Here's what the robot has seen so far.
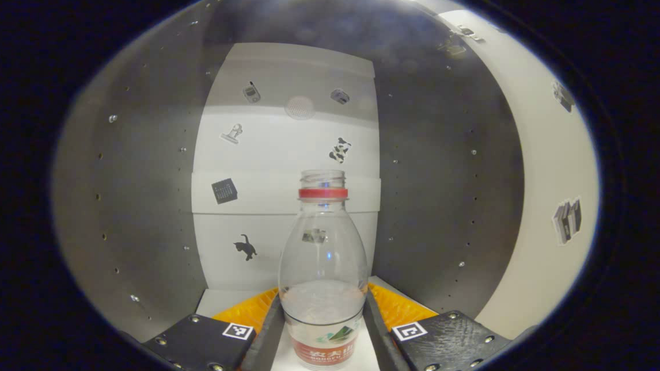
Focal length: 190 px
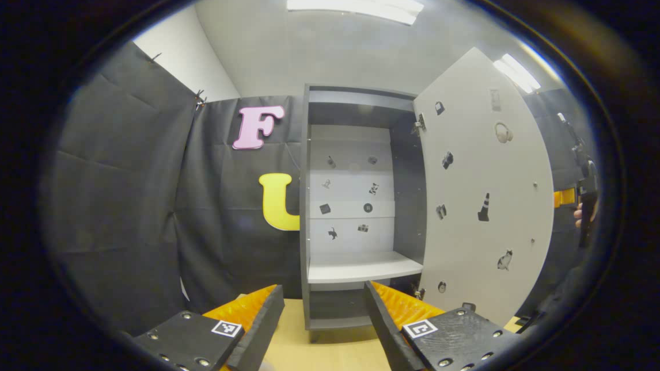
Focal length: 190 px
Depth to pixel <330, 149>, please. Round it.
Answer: 80 centimeters.
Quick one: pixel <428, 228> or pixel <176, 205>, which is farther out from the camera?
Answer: Pixel <176, 205>.
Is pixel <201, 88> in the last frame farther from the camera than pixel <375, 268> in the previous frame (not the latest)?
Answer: Yep.
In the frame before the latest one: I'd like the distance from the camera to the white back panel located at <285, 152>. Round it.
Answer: 32 centimeters.
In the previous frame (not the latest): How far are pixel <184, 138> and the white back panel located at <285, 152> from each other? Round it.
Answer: 18 centimeters.
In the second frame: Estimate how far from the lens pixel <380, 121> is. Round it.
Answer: 73 centimeters.
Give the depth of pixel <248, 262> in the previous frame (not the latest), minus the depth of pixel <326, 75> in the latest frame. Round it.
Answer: -184 centimeters.
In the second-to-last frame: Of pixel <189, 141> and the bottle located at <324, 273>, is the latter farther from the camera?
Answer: Nope.
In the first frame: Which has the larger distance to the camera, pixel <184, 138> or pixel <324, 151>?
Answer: Pixel <324, 151>.
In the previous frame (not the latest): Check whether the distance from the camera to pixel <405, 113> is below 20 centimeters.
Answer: Nope.
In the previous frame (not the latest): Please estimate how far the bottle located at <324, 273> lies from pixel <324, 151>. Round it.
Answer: 29 centimeters.
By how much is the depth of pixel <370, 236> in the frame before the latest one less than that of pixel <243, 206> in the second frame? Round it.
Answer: 47 centimeters.
